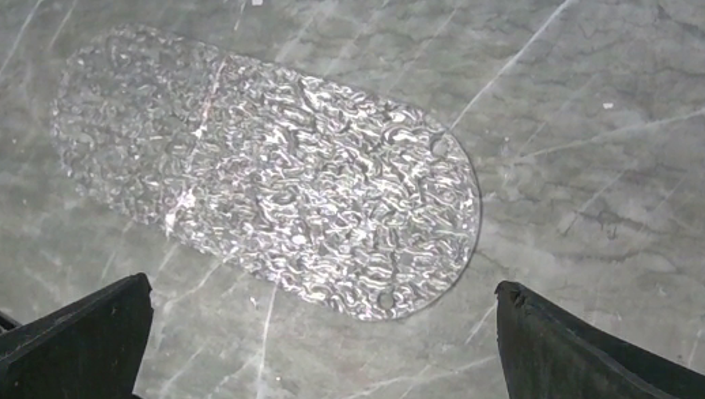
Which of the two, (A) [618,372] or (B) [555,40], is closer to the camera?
(A) [618,372]

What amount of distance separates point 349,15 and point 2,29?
0.885 ft

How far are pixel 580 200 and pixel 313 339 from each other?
158 millimetres

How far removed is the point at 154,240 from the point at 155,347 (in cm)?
6.7

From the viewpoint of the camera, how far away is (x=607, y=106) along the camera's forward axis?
281 mm

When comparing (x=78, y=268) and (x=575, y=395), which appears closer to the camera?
(x=575, y=395)

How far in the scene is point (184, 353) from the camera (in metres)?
0.357

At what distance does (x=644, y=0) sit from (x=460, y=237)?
0.140 metres

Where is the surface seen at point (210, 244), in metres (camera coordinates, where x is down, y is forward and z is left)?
(0.027, 0.352, 0.086)

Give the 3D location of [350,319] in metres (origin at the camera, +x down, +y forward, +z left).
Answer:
(0.065, 0.320, 0.001)

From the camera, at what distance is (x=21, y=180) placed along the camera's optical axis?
1.347 feet

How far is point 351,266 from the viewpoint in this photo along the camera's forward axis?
32.1cm

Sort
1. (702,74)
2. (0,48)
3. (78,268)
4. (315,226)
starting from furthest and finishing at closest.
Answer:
(0,48) > (78,268) > (315,226) > (702,74)

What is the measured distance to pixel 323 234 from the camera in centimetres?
32.7

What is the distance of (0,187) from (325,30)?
266 mm

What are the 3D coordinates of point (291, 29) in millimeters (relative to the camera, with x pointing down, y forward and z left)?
(-97, 341, 35)

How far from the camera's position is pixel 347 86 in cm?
32.7

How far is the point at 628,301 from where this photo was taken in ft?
0.898

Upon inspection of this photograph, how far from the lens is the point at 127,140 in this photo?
1.238 ft

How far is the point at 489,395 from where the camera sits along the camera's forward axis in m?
0.293

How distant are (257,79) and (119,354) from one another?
0.795 feet

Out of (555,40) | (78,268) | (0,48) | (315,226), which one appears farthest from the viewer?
(0,48)

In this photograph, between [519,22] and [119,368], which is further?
[519,22]
